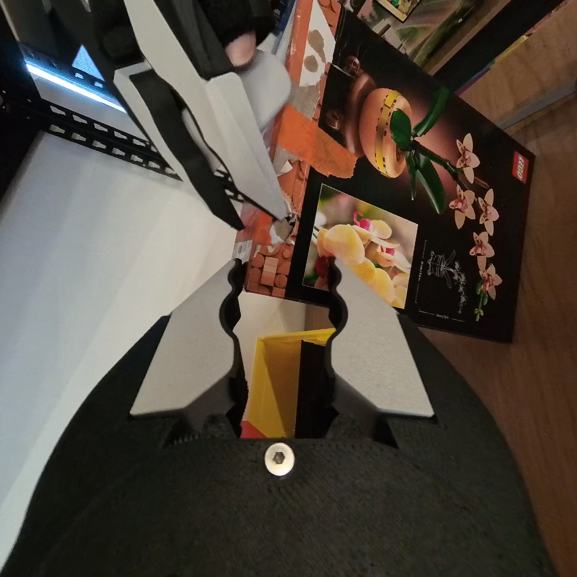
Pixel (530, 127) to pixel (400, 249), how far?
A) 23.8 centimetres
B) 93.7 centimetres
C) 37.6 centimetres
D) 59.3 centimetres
A

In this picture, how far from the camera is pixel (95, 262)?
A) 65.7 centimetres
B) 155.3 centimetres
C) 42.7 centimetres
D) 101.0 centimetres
C

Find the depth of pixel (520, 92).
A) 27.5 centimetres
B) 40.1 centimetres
A

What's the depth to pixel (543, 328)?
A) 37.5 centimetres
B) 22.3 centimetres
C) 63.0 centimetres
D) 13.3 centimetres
B

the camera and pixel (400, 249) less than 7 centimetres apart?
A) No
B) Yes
A

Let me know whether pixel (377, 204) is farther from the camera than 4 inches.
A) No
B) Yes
B

